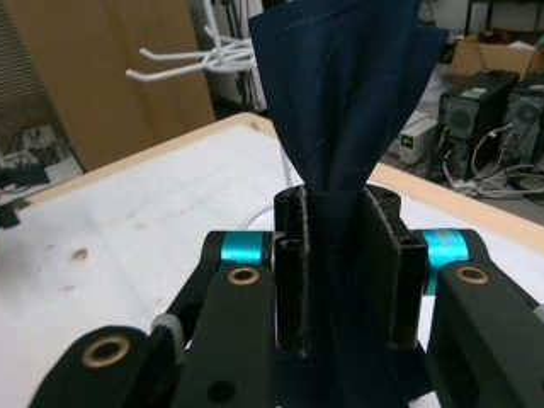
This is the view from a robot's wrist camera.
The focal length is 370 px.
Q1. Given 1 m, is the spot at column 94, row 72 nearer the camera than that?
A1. No.

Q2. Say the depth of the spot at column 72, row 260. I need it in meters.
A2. 0.442 m.

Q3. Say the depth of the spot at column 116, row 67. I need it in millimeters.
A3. 1807 mm.

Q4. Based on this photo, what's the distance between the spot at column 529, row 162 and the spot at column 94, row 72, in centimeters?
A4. 199.0 cm.

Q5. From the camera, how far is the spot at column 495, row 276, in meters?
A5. 0.066 m.

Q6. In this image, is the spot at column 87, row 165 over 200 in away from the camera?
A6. No.

